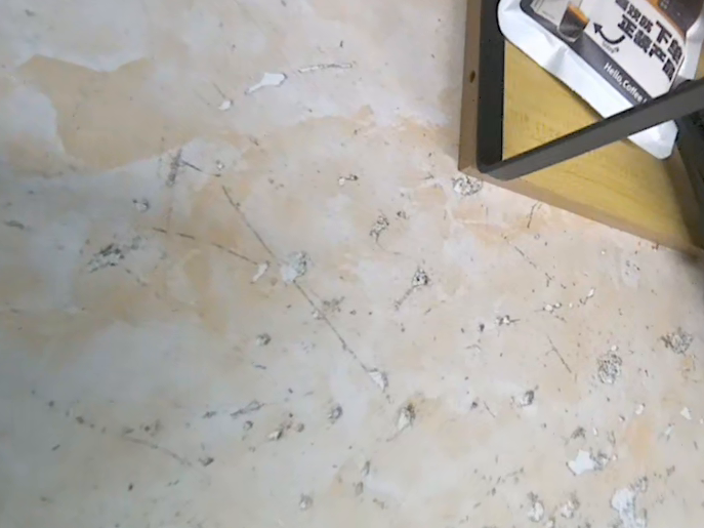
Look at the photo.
### farther from camera: the surface at (251, 342) or the surface at (421, 119)?
surface at (421, 119)

### Using depth, how far is the surface at (421, 119) from the surface at (474, 316) in centimeters?
7.0

### Let me know the depth of the surface at (173, 114). In centimeters, please.
20.9

### I'm checking: the surface at (474, 316) further than 11 cm from the camera? (Y/N)
Y

